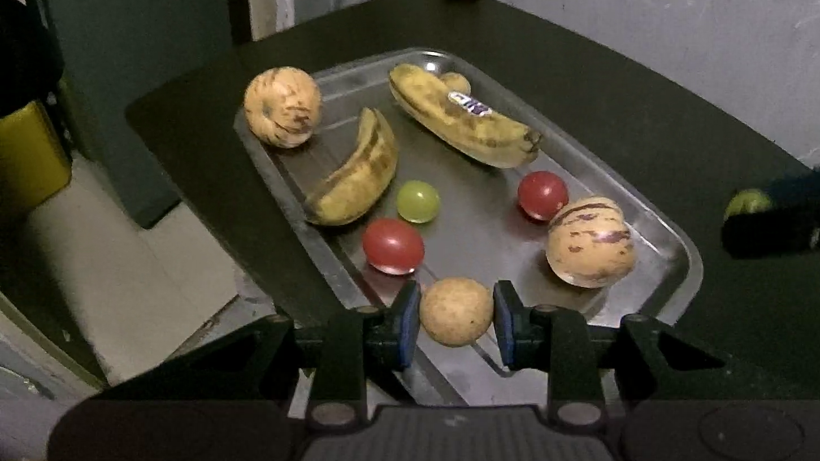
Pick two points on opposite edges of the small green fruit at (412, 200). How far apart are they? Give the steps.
True size ~ 2.6 cm
Edges: (395, 196), (439, 207)
Apparent size = sqrt((439 - 395)**2 + (207 - 196)**2) = 45 px
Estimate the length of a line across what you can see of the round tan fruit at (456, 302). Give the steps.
True size ~ 2.5 cm
Edges: (455, 347), (458, 277)
Apparent size = sqrt((458 - 455)**2 + (347 - 277)**2) = 70 px
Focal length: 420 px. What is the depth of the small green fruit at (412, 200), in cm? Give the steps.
Depth = focal length * true size / apparent size = 420 * 2.6 / 45 = 24.3 cm
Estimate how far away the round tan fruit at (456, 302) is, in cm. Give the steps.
Depth = focal length * true size / apparent size = 420 * 2.5 / 70 = 15.0 cm
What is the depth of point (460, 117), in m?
0.280
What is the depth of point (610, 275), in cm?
20.6
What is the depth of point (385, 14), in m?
0.454
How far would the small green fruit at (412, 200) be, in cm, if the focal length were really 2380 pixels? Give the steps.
Depth = focal length * true size / apparent size = 2380 * 2.6 / 45 = 137.5 cm
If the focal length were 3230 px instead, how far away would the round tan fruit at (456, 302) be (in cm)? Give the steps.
Depth = focal length * true size / apparent size = 3230 * 2.5 / 70 = 115.4 cm
